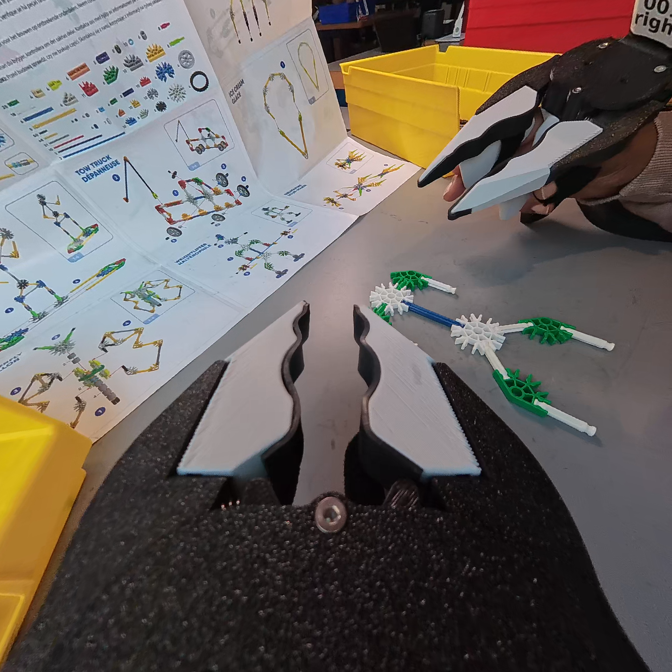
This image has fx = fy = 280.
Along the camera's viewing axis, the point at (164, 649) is 3.8 centimetres out.
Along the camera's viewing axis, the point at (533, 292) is 24.8 centimetres out.
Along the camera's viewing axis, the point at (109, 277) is 30.2 centimetres out.
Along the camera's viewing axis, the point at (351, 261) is 29.8 centimetres out.
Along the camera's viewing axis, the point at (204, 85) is 30.3 centimetres out.
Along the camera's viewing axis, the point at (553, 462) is 16.1 centimetres out.
